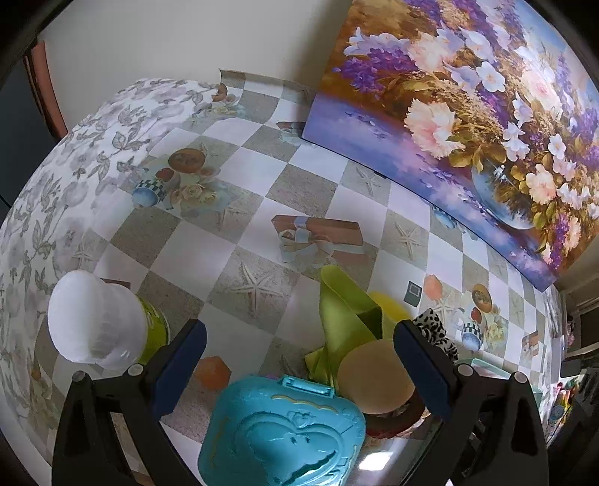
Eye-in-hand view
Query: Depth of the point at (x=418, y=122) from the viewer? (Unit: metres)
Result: Its depth is about 0.219 m.
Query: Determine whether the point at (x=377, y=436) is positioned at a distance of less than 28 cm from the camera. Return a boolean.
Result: true
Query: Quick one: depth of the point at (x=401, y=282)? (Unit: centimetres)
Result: Somewhere near 22.9 cm.
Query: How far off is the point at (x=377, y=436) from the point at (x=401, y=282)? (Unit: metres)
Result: Somewhere around 0.159 m.
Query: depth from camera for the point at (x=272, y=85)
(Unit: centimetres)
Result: Estimated at 28.0 cm.
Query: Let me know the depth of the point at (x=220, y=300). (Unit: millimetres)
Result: About 192 mm from the camera.
